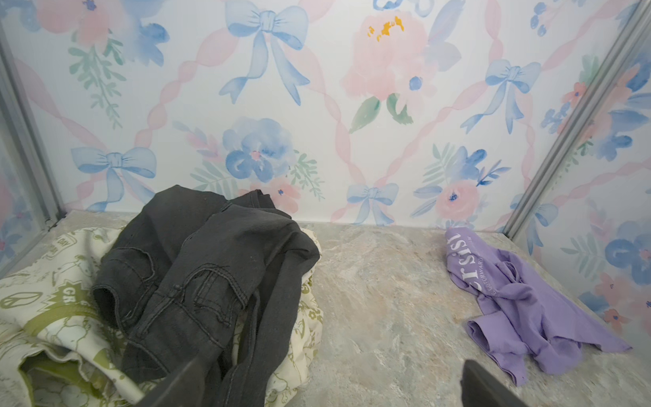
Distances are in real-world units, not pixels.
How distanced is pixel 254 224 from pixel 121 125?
0.355 meters

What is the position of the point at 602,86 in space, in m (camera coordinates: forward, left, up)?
(0.659, -0.679, 0.266)

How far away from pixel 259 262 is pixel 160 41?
15.68 inches

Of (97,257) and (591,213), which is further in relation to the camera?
(591,213)

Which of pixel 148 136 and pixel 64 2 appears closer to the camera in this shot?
pixel 64 2

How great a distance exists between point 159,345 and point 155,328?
0.018m

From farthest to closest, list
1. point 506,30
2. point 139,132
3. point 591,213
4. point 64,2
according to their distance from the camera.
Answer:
point 591,213 → point 506,30 → point 139,132 → point 64,2

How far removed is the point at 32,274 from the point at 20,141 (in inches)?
10.84

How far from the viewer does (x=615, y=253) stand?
614mm

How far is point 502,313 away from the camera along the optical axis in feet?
1.611

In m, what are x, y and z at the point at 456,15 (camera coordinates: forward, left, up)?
(0.554, -0.264, 0.351)

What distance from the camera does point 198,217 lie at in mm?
421

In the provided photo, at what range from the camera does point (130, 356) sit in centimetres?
28.6

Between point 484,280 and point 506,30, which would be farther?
point 506,30

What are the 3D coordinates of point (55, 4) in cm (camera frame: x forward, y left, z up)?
(43.1, 41.0, 28.2)

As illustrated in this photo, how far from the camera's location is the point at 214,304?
0.276m

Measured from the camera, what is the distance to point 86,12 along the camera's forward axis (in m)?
0.441

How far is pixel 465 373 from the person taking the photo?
86 millimetres

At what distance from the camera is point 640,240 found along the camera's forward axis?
0.576 m

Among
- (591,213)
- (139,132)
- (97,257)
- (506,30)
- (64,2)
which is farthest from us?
(591,213)

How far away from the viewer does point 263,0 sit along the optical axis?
483 mm

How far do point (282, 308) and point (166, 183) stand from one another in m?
0.433

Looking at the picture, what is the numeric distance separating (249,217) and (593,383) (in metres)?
0.628
